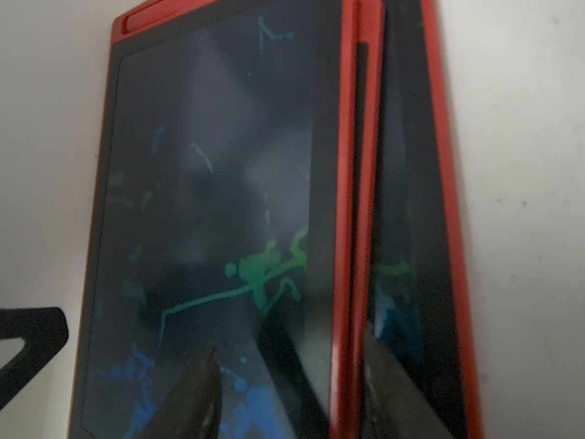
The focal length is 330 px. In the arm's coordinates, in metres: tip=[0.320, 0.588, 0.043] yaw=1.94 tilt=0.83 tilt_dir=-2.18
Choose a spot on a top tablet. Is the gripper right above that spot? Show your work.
Top tablet: at (219, 138)
Where the gripper would land: (293, 358)
Offset right in the image ≈ -0.033 m
Offset up in the image ≈ 0.067 m
Image right, in the arm's axes = (cos(yaw), sin(yaw)) = (cos(1.94), sin(1.94)) = (-0.361, 0.933)
Image up, in the arm's axes = (-sin(yaw), cos(yaw)) = (-0.933, -0.361)
Move = offset right * image right + offset up * image up = -0.033 * (-0.361, 0.933) + 0.067 * (-0.933, -0.361) = (-0.051, -0.055) m
Goal = tip + move = (0.320, 0.588) + (-0.051, -0.055) = (0.269, 0.533) m
Distance to move = sqrt((-0.051)^2 + (-0.055)^2) = 0.075 m
Lined up (within 0.02 m)? 0.075 >= 0.02, so no
